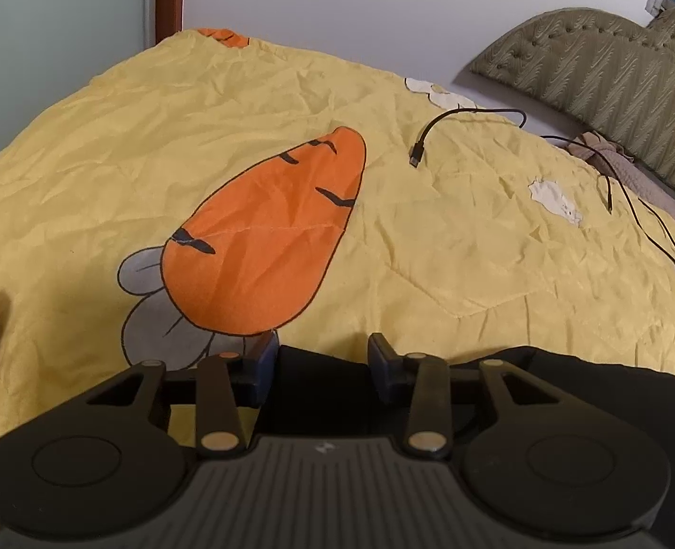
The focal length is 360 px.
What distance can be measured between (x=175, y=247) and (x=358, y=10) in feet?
2.441

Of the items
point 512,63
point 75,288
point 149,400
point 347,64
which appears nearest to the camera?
point 149,400

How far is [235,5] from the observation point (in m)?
0.641

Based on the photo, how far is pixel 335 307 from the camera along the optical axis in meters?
0.177

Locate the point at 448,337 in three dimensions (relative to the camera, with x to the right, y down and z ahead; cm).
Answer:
(6.0, 3.5, 18.0)

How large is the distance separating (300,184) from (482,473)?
0.205m

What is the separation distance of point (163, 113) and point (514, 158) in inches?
13.95

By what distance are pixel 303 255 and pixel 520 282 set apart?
14.8cm

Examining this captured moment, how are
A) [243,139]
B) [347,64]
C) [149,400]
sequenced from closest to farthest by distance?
1. [149,400]
2. [243,139]
3. [347,64]

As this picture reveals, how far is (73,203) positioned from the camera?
0.171 meters

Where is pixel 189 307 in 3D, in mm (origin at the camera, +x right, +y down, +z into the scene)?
(-71, 17, 157)

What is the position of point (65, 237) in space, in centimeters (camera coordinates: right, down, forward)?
(-15.9, -1.9, 15.7)

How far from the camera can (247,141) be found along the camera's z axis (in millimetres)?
242

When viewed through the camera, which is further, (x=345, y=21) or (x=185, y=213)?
(x=345, y=21)

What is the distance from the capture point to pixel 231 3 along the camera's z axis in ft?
2.086

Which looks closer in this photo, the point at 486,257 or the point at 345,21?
the point at 486,257

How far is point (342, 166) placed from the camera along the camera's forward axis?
247 mm

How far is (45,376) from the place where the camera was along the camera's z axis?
0.114m

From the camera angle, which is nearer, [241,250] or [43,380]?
[43,380]

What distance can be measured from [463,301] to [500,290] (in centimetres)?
3.3

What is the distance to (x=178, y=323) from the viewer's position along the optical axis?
151mm

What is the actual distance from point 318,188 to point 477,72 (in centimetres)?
67.4

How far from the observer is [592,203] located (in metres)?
0.322
